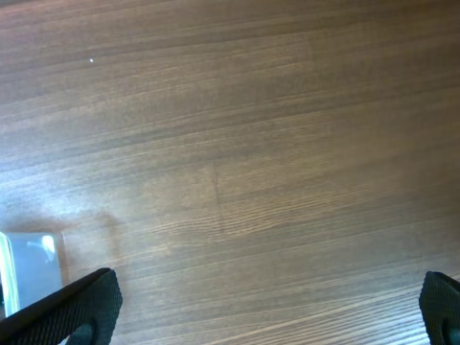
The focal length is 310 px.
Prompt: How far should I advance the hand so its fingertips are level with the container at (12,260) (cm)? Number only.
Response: 16.5

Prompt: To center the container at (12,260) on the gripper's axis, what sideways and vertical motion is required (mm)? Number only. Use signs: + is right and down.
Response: -255, 134

